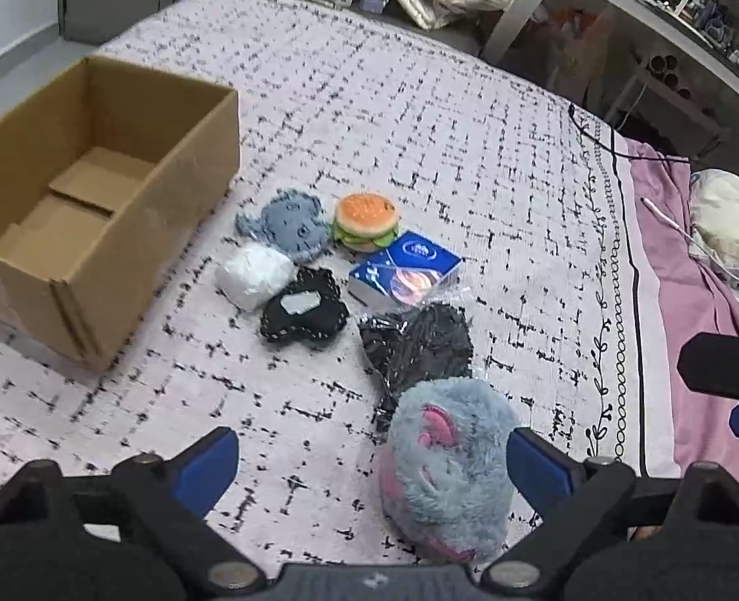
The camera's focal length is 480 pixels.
(1) Please report the distance between the lens and the black pouch seen at <305, 315>. Report lengths in millimetres.
Solution: About 298 millimeters.
(2) Is the fluffy blue-pink plush seen at <447, 470> or is the blue packet seen at <405, 273> the farther one from the camera?
Solution: The blue packet.
(3) What's the distance to the blue-grey plush seen at <289, 221> from the camera position, in millimetres?
Solution: About 346 millimeters.
(4) What's the camera-distance offset of the spot at <279, 51> beyond the white soft ball seen at <253, 276>, in millimetres?
Solution: About 230 millimeters.
(5) The burger toy seen at <365, 221> — depth, in millimetres?
Solution: About 342 millimeters.
(6) The spot at <169, 348> or the spot at <207, 224>, farther from camera?
Solution: The spot at <207, 224>.
